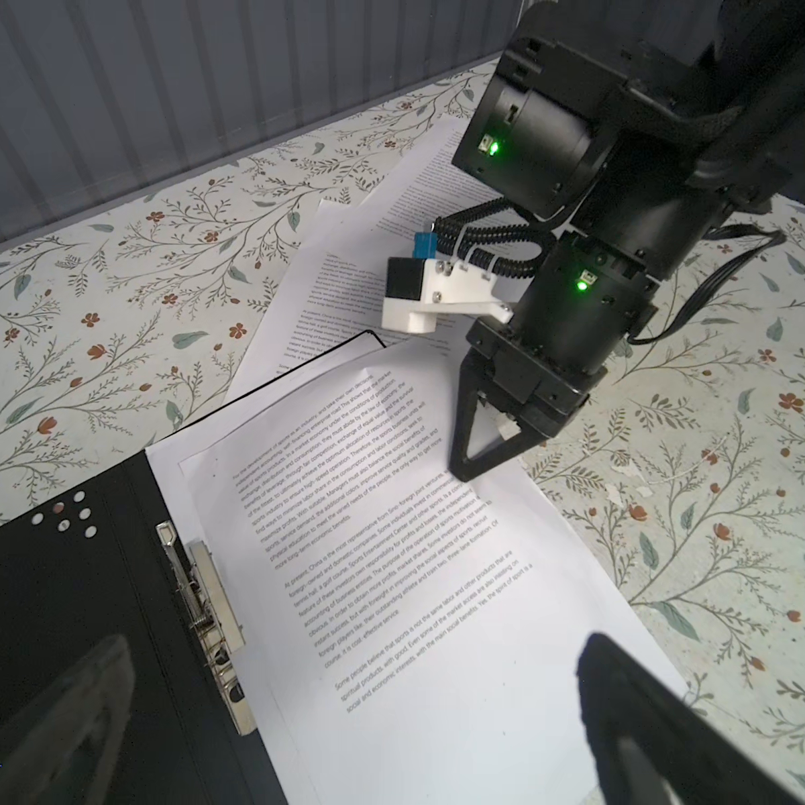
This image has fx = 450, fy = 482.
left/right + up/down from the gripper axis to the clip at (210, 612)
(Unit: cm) 8.7 centimetres left, then 15.0 centimetres down
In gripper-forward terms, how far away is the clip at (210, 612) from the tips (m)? 0.138 metres
